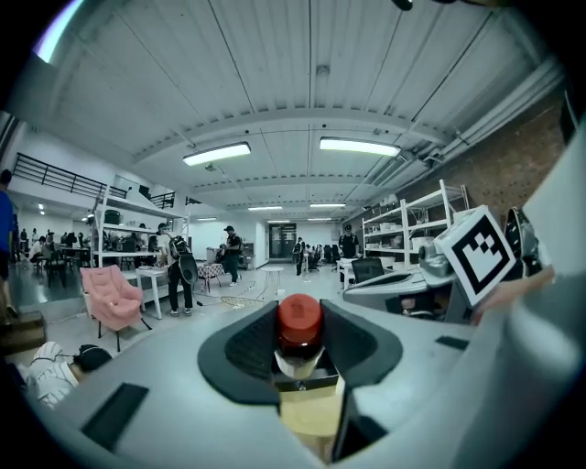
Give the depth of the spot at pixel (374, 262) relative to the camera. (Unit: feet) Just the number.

5.9

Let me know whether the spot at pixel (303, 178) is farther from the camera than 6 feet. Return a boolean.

True

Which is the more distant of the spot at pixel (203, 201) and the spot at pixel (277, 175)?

spot at pixel (203, 201)

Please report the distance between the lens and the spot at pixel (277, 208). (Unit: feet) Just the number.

15.5

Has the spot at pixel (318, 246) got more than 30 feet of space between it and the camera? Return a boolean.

False

